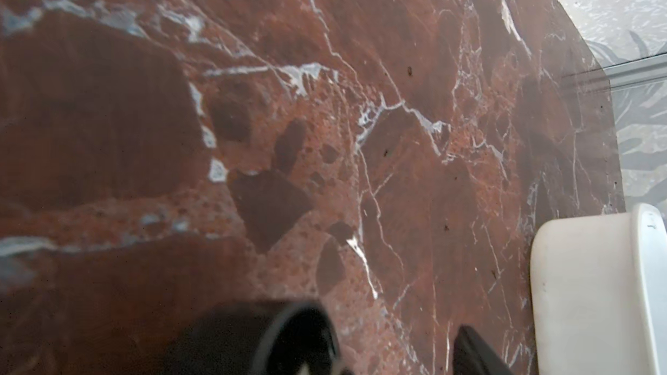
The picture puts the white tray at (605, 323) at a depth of 21.2 cm.
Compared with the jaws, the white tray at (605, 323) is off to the right.
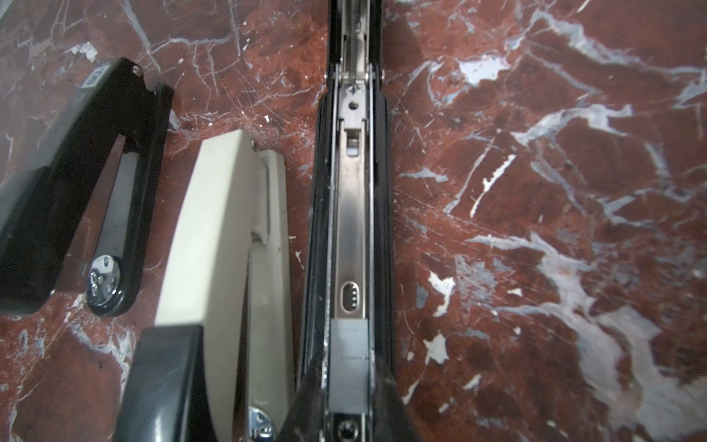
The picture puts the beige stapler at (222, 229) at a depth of 9.8 cm.
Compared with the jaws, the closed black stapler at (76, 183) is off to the left.
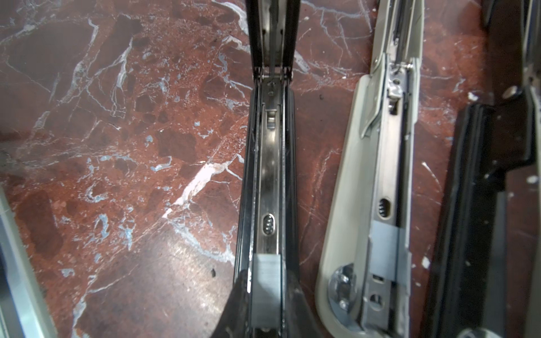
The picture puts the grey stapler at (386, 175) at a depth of 9.4 cm.
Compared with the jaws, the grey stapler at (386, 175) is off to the right.
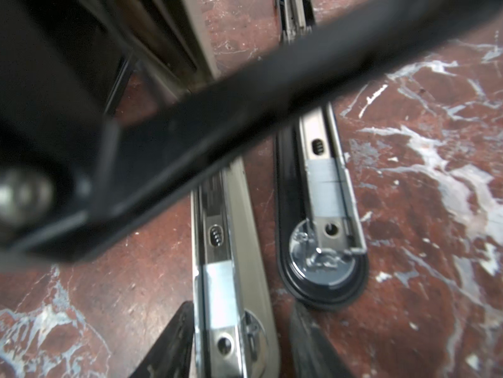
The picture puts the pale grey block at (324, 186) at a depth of 8.9 cm.
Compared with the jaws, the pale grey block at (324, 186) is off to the right.
